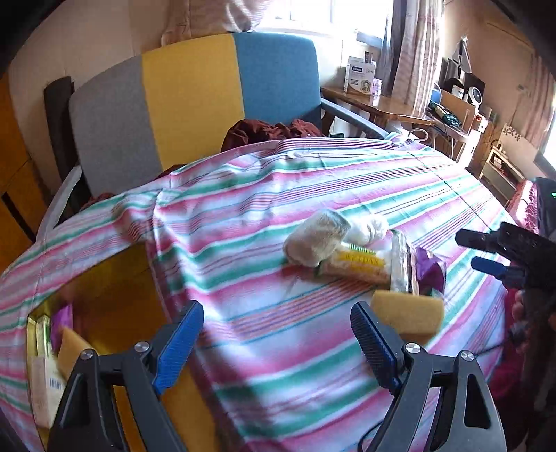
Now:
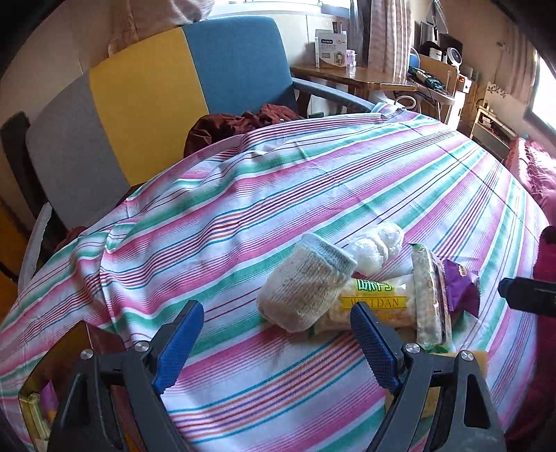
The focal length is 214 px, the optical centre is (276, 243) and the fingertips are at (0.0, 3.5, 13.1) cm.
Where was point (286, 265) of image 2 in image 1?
[307, 221]
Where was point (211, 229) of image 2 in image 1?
[251, 201]
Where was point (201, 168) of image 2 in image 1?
[244, 160]
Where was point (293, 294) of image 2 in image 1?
[311, 235]
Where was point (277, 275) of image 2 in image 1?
[301, 227]
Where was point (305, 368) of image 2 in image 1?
[310, 297]
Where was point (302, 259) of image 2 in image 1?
[318, 217]
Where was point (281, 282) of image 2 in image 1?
[303, 229]
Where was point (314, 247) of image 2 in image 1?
[326, 212]
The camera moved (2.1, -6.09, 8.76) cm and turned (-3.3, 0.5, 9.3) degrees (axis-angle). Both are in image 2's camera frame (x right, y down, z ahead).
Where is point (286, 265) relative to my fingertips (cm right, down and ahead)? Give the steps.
Same point in image 1: (307, 221)
Lens distortion: small
With the camera's turn undone = (307, 221) rotated by (3.3, -0.5, -9.3) degrees = (300, 204)
Parallax in y = 204 − 265 = -61 px
Pixels from centre = 204 − 243 = -39 px
Depth = (focal length × move down − pixels from centre × move ahead) ÷ parallax = (214 × (-6.09) − (-39) × 8.76) ÷ (-61) = (-1303.26 − (-341.64)) ÷ (-61) = -961.62 ÷ (-61) = 15.8 cm
Right of the camera = (x − centre x) × depth ÷ focal length = (286 − 276) × 15.8 ÷ 214 = 0.7 cm
Down from the camera = (y − centre y) × depth ÷ focal length = (265 − 243) × 15.8 ÷ 214 = 1.6 cm
From the fingertips = (right, down, depth) − fingertips = (0.7, 1.6, 15.8) − (0.0, 3.5, 13.1) = (0.7, -1.9, 2.7) cm
Between the fingers? no
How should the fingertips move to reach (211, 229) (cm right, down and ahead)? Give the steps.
Same point in image 1: (251, 201)
Lens distortion: small
With the camera's turn undone = (251, 201) rotated by (3.3, -0.5, -9.3) degrees = (241, 193)
Parallax in y = 193 − 229 = -36 px
Pixels from centre = 193 − 243 = -50 px
Depth = (focal length × move down − pixels from centre × move ahead) ÷ parallax = (214 × (-6.09) − (-50) × 8.76) ÷ (-36) = (-1303.26 − (-438)) ÷ (-36) = -865.26 ÷ (-36) = 24.0 cm
Right of the camera ≈ -7.5 cm
Down from the camera ≈ -1.6 cm
From the fingertips = (right, down, depth) − fingertips = (-7.5, -1.6, 24.0) − (0.0, 3.5, 13.1) = (-7.5, -5.1, 10.9) cm
Between the fingers? no
